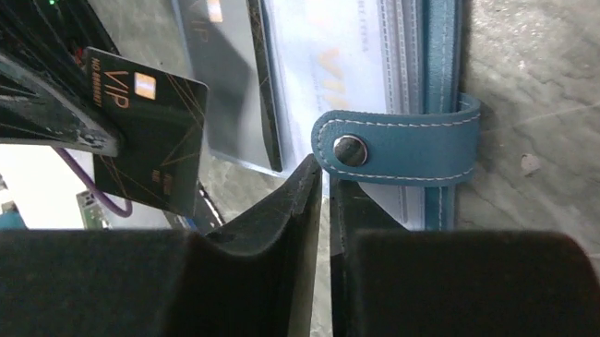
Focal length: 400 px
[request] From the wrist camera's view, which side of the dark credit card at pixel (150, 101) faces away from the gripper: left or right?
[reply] Left
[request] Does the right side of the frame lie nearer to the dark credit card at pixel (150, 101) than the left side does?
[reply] No
